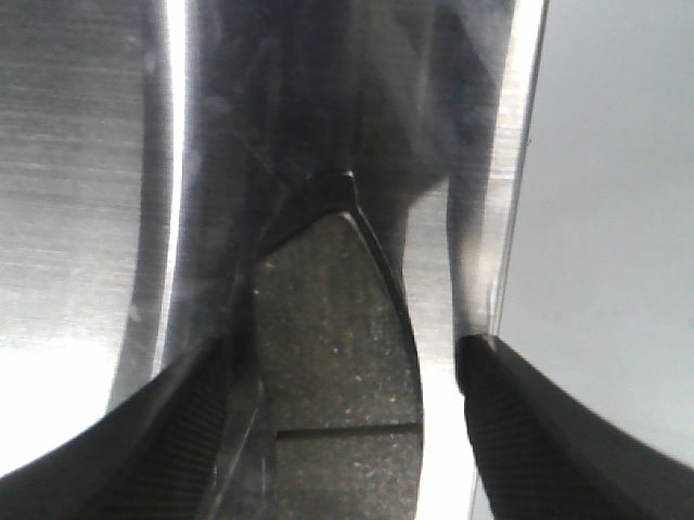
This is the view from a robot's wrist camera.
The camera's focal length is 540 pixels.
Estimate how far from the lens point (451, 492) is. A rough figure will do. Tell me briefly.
The distance between the lens and point (451, 492) is 14 cm.
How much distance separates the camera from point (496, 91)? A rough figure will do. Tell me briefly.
The distance from the camera to point (496, 91) is 12 cm.
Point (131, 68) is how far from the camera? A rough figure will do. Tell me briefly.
The range from the camera to point (131, 68) is 12 cm.
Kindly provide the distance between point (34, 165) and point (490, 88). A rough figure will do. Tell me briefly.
The direct distance between point (34, 165) and point (490, 88) works out to 11 cm.
